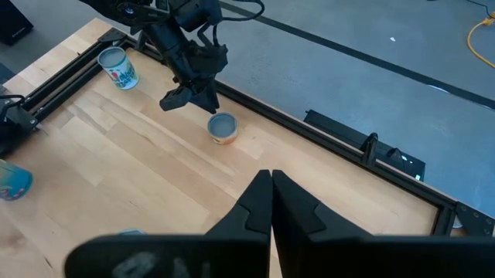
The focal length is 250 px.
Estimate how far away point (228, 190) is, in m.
0.51
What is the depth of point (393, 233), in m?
0.46
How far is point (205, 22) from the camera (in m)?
0.42
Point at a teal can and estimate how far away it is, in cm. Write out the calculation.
Position in the image: (16, 177)
Endpoints: (16, 165), (16, 199)
Size in the image = 199 - 165 = 34 px
Physical size ≈ 7.2 cm
Depth = focal length × physical size / size in the image = 250 × 7.2 / 34 = 52.9 cm
